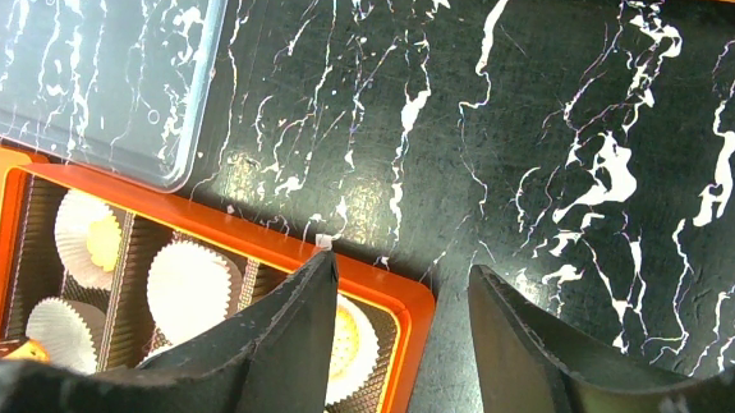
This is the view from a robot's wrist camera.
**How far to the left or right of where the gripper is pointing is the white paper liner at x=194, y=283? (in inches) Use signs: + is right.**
-5.4

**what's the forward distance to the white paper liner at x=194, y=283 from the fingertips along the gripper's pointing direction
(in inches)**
3.9

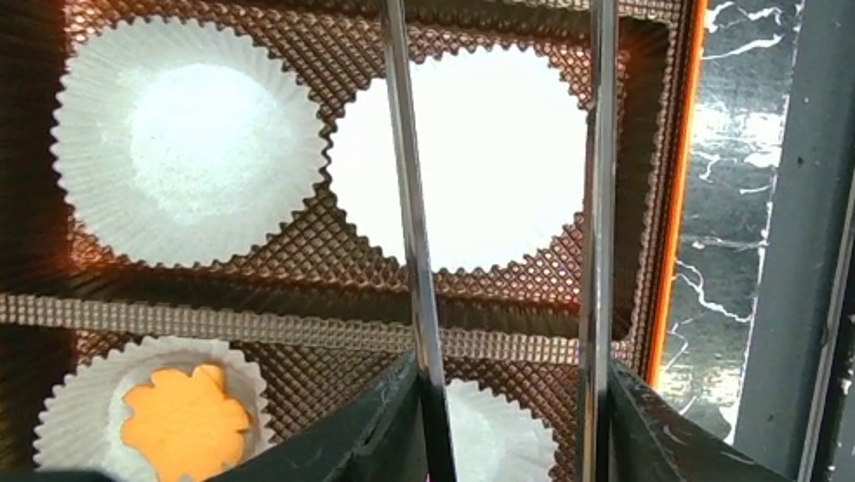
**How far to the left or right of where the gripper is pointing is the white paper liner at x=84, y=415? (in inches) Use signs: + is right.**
-5.7

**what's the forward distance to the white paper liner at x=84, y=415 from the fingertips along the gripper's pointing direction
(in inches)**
1.1

